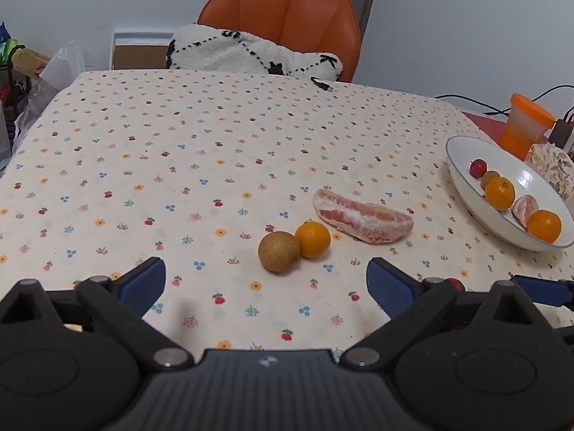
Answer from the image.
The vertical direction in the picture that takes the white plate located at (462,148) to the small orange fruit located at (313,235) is down.
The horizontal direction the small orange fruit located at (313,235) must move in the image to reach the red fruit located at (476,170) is right.
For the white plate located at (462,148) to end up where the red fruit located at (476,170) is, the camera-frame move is 1.3cm right, 2.8cm down and 1.5cm back.
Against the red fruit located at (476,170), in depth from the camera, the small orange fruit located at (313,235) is closer.
